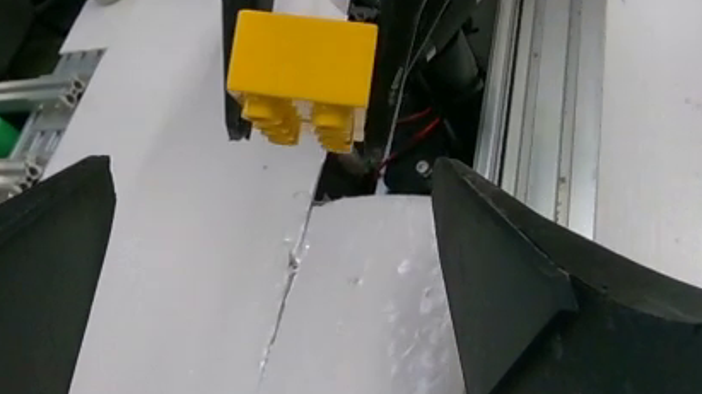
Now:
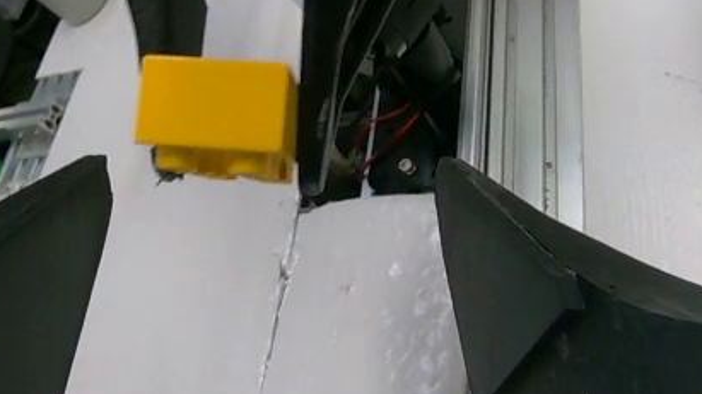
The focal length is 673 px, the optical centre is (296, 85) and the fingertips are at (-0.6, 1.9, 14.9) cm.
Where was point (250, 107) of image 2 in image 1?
[340, 62]
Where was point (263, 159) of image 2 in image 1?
[347, 114]
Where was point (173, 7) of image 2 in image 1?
out of view
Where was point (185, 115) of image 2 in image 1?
[276, 66]
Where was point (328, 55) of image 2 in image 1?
[405, 26]
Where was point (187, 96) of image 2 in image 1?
[280, 48]
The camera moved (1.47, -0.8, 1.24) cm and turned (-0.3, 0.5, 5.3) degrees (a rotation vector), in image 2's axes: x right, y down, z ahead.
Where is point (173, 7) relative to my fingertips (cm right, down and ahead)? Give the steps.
Same point in image 1: out of view, so can't triangulate
Depth: about 16.4 cm
Right of the camera = (x - centre x) * depth / focal length = (173 - 296) * 16.4 / 673 = -3.0 cm
Down from the camera = (y - centre y) * depth / focal length = (7 - 85) * 16.4 / 673 = -1.9 cm
Offset = (right, down, depth) - fingertips = (-3.0, -1.9, 16.4) - (-0.6, 1.9, 14.9) = (-2.4, -3.8, 1.5) cm
Is that point where the fingertips would close? no
